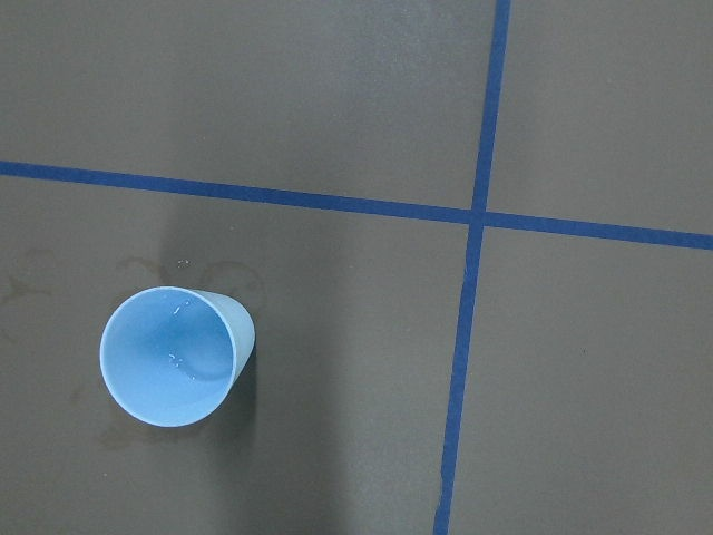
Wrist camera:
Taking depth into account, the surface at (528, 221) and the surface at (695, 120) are 13.1 cm apart.
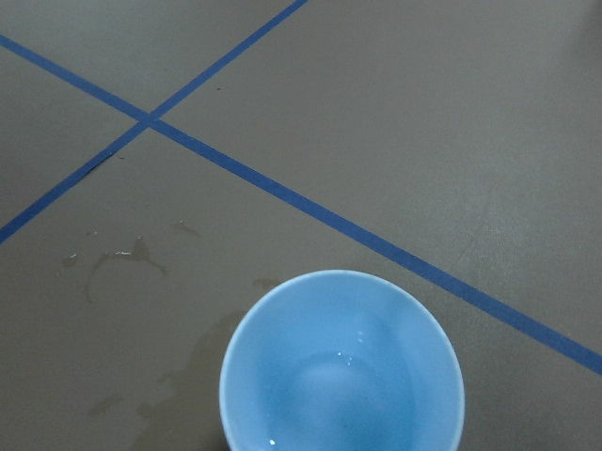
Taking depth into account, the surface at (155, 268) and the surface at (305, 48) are 22.8 cm apart.
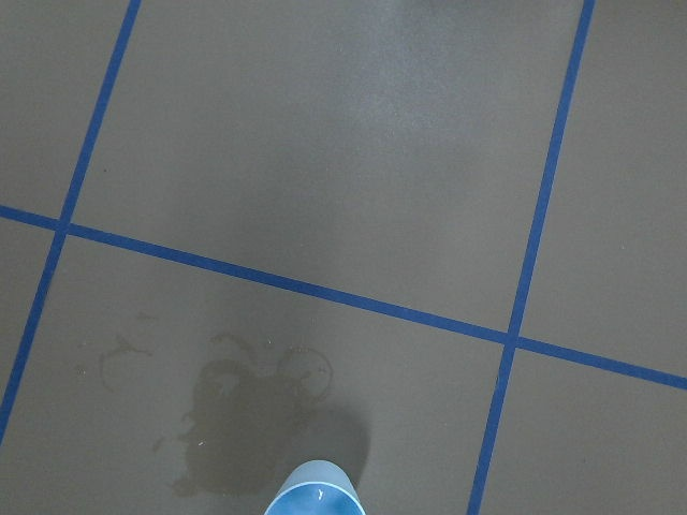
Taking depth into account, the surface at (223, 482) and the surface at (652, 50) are 53.6 cm apart.
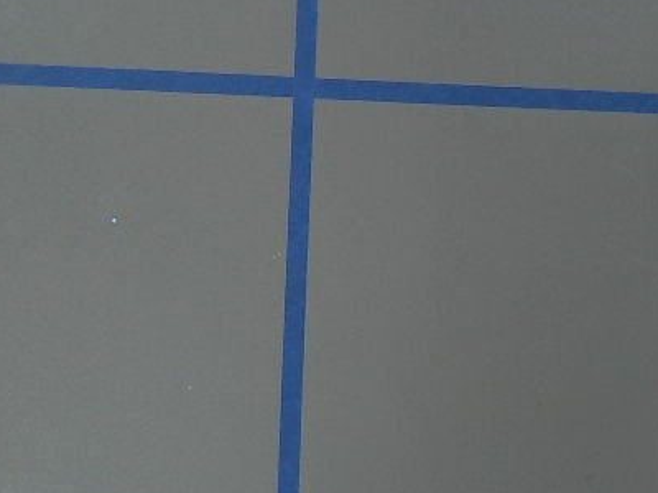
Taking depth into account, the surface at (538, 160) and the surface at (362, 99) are 9.0 cm apart.
